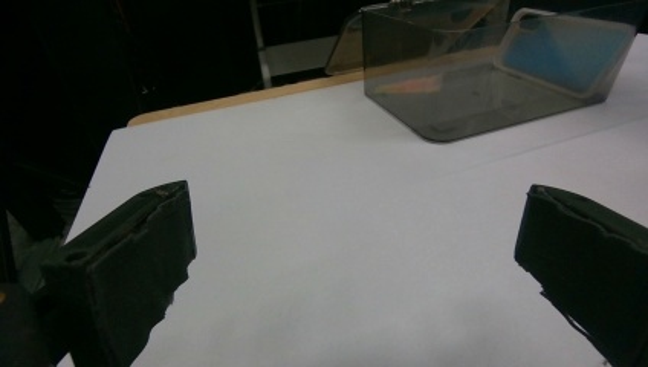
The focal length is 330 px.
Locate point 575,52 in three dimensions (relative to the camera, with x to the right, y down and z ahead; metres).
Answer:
(0.229, -0.120, 0.300)

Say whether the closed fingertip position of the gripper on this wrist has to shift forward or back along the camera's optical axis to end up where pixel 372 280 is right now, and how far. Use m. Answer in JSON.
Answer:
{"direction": "forward", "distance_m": 0.079}

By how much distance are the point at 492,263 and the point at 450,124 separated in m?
0.15

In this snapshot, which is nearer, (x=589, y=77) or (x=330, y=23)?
(x=589, y=77)

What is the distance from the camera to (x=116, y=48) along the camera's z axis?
1156 mm

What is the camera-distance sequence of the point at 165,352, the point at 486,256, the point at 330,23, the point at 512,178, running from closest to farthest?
1. the point at 165,352
2. the point at 486,256
3. the point at 512,178
4. the point at 330,23

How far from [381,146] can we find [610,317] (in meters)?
0.26

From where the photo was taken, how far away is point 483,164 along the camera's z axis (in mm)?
278

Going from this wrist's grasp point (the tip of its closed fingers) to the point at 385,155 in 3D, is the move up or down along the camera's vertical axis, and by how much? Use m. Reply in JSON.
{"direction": "up", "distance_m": 0.034}

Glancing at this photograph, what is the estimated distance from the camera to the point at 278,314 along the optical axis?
0.18 m

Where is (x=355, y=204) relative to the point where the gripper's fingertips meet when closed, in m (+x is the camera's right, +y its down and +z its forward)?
(0.014, 0.008, 0.137)

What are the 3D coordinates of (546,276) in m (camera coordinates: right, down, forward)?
(0.056, 0.023, 0.082)

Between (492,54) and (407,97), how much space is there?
82 millimetres

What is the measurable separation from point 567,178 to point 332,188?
18.3cm

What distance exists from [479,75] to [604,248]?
0.25m

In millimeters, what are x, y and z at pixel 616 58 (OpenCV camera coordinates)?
(286, -122, 322)

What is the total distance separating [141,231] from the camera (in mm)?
67

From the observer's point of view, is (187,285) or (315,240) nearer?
(187,285)

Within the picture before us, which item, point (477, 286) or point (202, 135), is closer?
point (477, 286)

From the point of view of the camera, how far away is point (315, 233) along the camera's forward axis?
0.751 ft

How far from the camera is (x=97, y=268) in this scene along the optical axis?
0.06 m

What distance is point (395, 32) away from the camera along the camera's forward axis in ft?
1.03

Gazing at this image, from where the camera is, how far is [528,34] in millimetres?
272

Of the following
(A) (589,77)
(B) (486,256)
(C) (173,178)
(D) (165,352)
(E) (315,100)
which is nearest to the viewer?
(D) (165,352)

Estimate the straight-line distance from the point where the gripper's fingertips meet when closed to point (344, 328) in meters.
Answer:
0.09

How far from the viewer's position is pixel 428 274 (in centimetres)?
19.4

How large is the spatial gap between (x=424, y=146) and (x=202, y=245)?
210 millimetres
